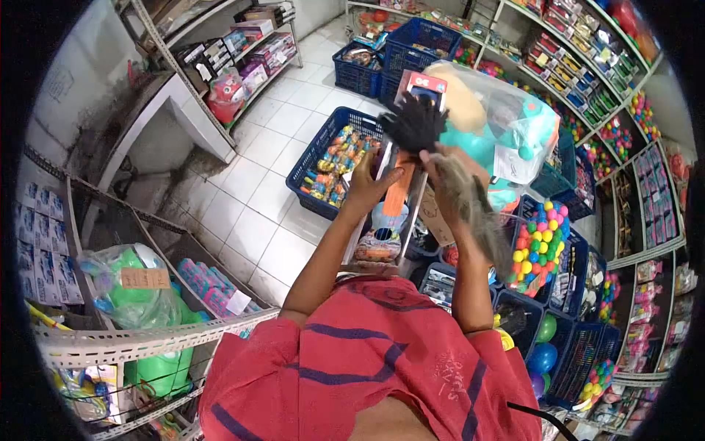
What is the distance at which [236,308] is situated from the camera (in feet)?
2.66

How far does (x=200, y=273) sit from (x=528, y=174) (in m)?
1.36

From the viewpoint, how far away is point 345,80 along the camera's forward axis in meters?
1.62

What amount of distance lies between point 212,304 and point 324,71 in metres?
2.19

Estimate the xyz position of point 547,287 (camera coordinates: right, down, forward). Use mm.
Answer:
(1145, 417, 974)

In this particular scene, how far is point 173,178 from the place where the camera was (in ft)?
4.80

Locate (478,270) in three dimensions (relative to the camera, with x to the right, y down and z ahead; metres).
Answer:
(0.166, 0.071, 0.279)

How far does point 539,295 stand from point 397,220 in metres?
1.27

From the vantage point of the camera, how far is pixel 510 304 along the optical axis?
1.27 metres

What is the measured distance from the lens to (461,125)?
1.909 feet

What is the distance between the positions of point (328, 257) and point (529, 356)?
4.531 feet

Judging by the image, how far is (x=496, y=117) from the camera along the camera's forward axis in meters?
1.30

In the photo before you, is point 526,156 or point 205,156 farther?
point 205,156

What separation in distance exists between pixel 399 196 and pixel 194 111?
1.42 metres

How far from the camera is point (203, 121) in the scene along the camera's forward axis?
1.12 m

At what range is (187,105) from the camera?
925 mm

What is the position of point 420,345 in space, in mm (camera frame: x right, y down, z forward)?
(70, 148, 228)

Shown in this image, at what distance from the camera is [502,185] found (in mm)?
558

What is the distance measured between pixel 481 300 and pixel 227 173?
5.982 feet
